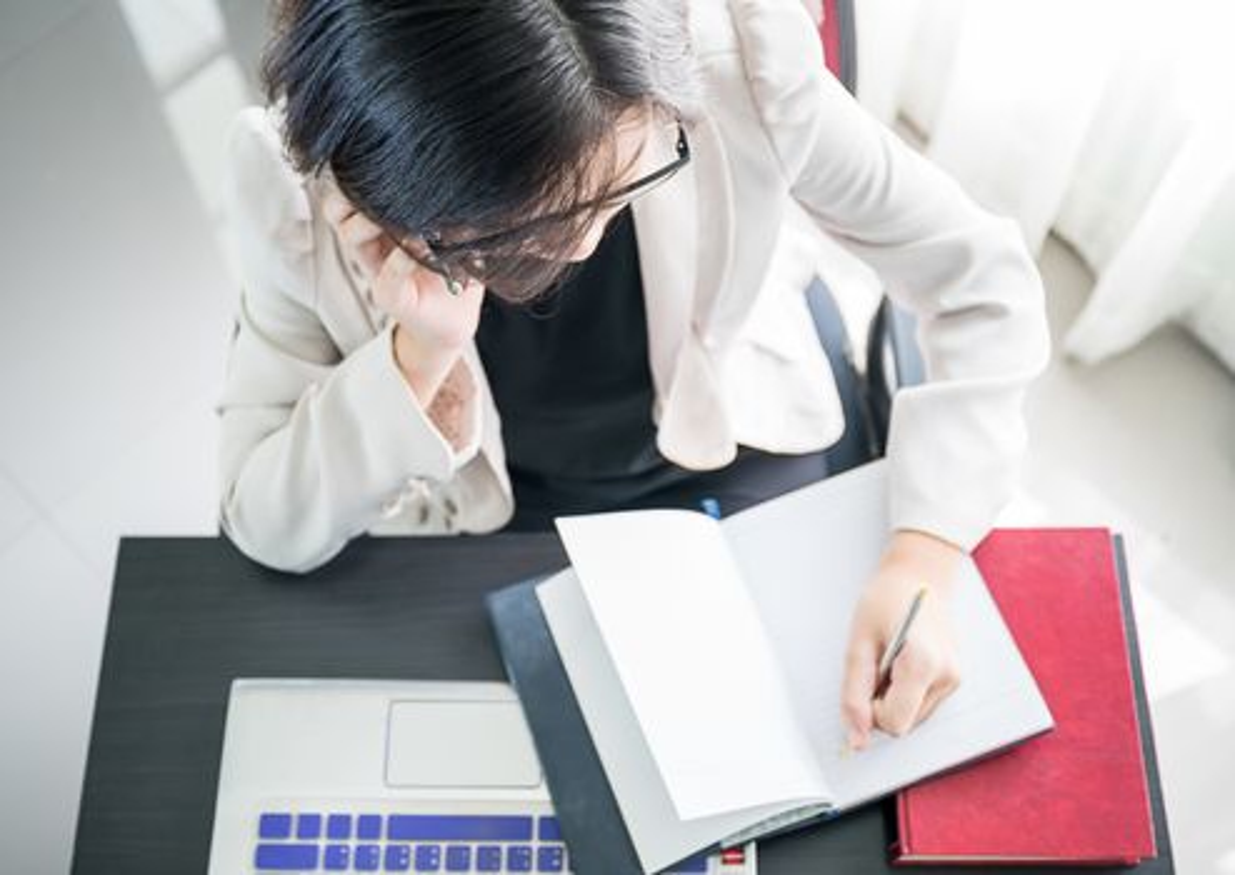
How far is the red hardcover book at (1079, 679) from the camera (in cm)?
85.8
